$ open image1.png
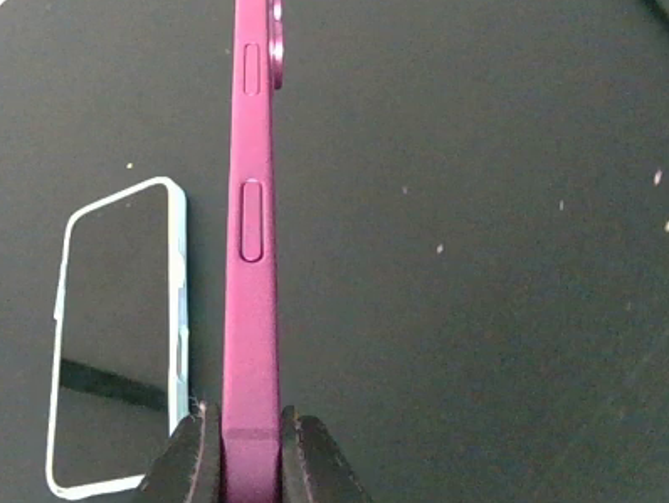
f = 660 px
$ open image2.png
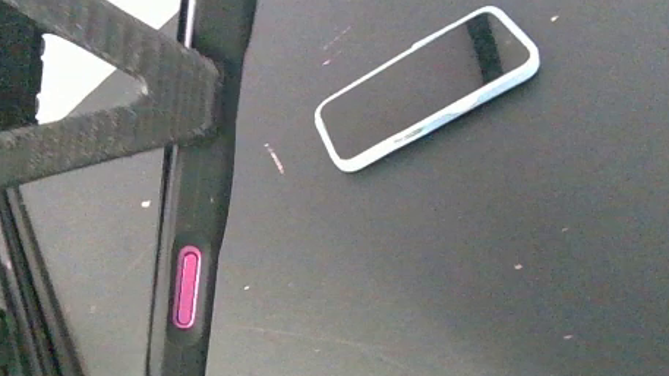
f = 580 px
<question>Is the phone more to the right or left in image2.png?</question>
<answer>Right.</answer>
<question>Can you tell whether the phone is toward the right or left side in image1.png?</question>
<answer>Left.</answer>
